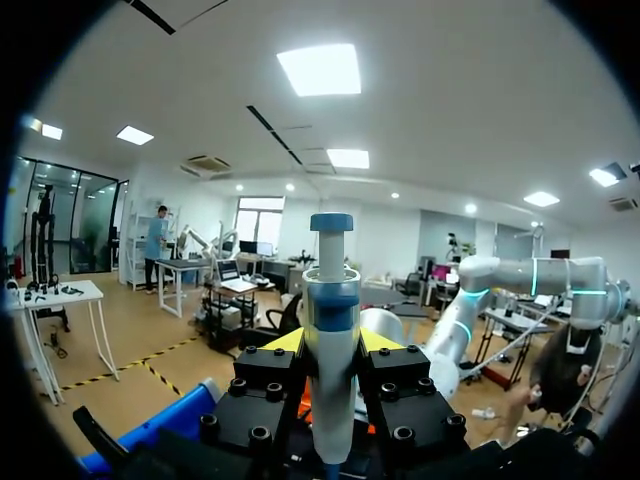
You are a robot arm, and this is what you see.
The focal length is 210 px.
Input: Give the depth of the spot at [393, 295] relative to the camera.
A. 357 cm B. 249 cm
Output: B
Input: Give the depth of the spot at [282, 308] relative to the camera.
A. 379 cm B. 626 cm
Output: A
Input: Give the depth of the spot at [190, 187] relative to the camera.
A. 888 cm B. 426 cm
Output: B
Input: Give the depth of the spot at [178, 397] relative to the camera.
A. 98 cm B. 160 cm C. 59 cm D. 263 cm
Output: A
